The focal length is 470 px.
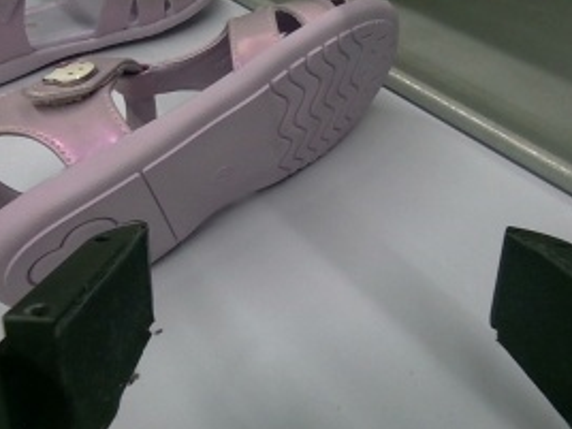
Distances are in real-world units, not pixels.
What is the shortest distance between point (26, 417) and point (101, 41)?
0.258 m

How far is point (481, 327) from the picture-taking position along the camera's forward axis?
0.518ft

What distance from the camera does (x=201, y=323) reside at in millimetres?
161

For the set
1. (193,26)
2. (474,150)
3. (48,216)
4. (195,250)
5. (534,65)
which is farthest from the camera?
(193,26)

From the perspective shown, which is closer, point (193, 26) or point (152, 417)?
point (152, 417)

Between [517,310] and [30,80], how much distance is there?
27.3 cm

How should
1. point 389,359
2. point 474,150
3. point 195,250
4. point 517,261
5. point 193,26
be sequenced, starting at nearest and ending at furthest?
point 517,261 < point 389,359 < point 195,250 < point 474,150 < point 193,26

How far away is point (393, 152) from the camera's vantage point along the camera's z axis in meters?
0.214

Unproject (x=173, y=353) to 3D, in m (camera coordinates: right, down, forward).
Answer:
(-0.037, 0.046, 0.154)

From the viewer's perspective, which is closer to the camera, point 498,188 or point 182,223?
point 182,223

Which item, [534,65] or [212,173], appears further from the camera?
[534,65]

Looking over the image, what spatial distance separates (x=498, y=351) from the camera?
152 mm

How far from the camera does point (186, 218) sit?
0.540ft

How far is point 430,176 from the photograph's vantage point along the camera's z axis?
0.670 ft

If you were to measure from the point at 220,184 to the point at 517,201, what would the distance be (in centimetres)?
12.3

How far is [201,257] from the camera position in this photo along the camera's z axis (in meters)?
0.179

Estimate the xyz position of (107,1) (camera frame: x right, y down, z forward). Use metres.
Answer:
(-0.101, -0.121, 0.261)

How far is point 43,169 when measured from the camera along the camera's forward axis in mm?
212

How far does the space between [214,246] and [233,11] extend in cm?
19.1

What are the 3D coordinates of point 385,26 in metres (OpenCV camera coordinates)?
(0.037, -0.071, 0.176)

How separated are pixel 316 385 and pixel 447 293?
0.058 m

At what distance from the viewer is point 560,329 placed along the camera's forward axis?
7.8cm

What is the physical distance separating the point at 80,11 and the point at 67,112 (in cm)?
18.4
